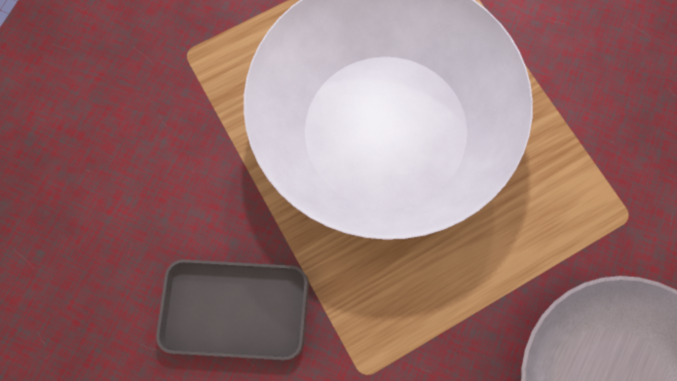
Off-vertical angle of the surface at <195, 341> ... 90°
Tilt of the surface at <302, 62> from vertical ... 37°
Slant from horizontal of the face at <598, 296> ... 47°
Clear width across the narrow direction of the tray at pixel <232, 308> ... 7.2 cm
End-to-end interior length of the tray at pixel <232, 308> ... 11.4 cm
